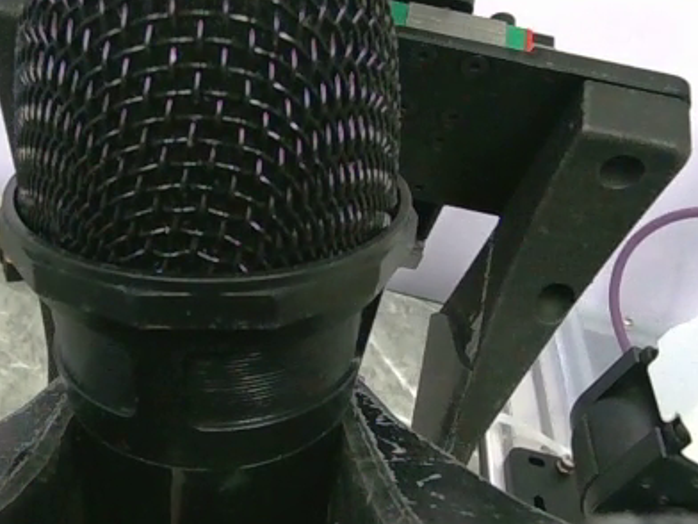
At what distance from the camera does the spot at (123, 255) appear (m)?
0.071 metres
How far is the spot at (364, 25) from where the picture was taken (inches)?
3.0 inches
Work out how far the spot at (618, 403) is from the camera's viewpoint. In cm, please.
35.9 centimetres
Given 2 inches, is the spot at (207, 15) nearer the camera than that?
no
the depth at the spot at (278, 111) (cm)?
7.0 centimetres
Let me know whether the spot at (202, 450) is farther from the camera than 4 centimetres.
yes
